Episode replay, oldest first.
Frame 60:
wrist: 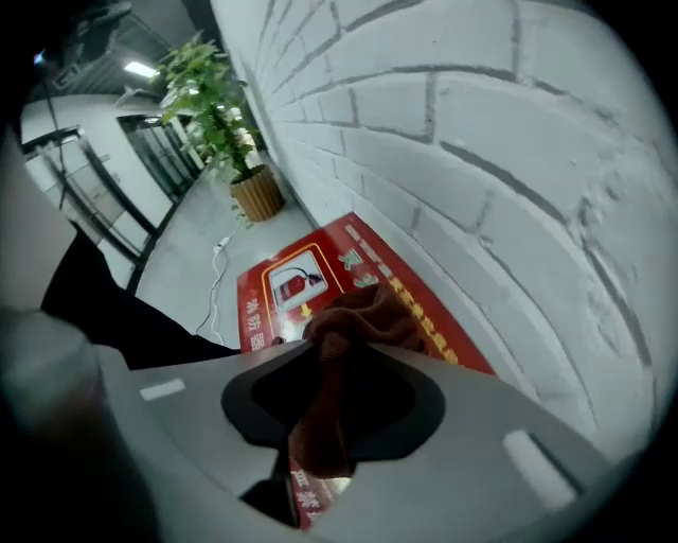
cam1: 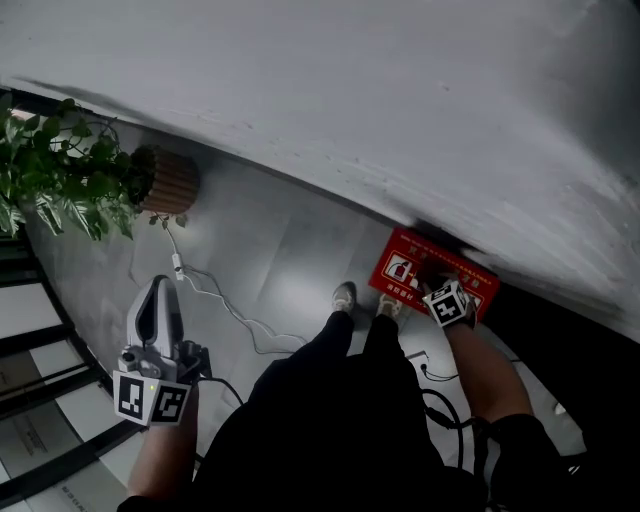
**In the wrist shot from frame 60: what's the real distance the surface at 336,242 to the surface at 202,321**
44.0 inches

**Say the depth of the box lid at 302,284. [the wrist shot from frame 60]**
6.3 inches

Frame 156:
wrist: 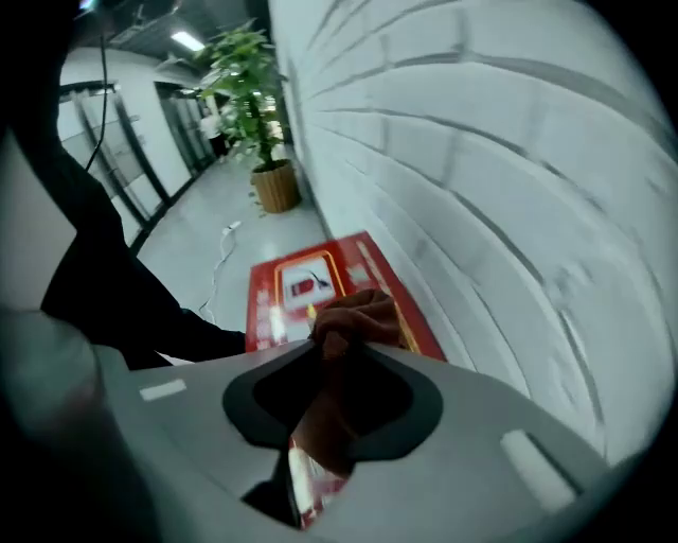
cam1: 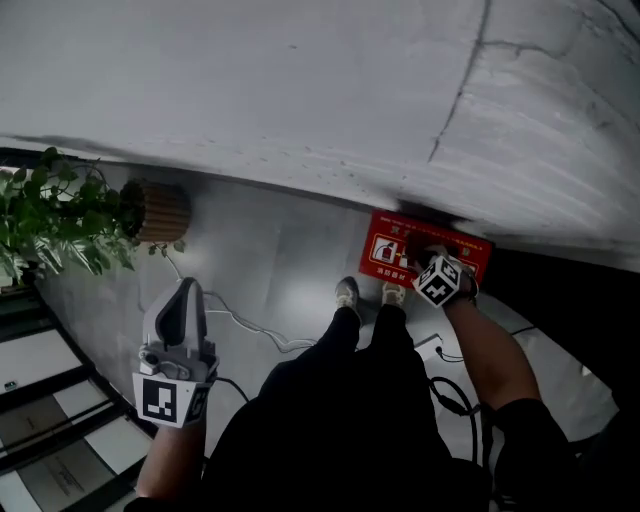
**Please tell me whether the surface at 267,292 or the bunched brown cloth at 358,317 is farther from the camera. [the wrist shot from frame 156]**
The surface at 267,292

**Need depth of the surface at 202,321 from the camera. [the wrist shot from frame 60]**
31.3 inches

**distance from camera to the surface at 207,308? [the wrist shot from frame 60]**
33.2 inches

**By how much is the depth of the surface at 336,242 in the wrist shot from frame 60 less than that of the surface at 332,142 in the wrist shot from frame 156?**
9.2 inches

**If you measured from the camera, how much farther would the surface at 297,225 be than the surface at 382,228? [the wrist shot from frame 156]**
32.3 inches

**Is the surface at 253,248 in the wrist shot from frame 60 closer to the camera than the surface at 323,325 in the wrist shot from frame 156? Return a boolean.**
False

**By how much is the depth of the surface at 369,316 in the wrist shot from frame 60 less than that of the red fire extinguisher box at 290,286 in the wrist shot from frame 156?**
3.3 inches

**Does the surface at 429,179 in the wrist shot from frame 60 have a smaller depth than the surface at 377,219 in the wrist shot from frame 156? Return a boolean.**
True

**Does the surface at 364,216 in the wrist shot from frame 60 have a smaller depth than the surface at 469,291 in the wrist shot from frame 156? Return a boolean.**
False

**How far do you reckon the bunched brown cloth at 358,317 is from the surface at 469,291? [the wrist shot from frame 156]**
4.9 inches

